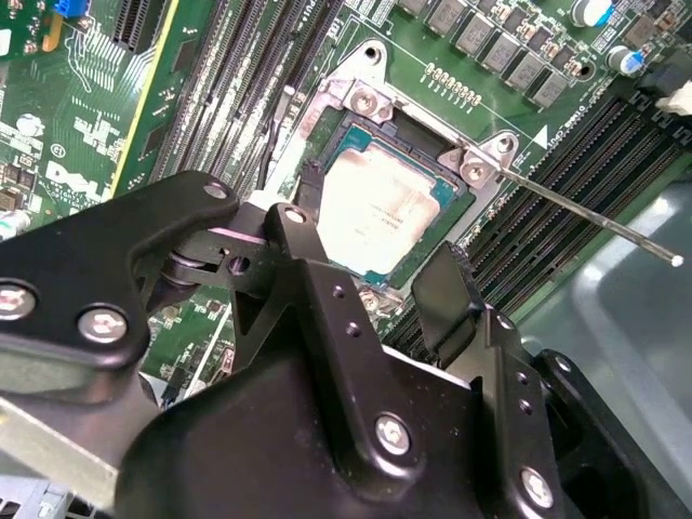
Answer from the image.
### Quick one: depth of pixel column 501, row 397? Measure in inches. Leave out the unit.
3.3

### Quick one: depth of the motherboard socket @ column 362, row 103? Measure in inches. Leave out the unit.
5.6

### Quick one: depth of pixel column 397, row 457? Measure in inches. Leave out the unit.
2.3

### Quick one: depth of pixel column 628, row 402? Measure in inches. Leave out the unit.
5.4

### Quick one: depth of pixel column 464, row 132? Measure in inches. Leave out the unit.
5.9

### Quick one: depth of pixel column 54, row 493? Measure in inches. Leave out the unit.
8.5

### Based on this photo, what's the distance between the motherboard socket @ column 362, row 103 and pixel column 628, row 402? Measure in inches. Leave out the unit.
5.2

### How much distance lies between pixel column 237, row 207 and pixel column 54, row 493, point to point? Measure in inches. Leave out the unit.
8.3

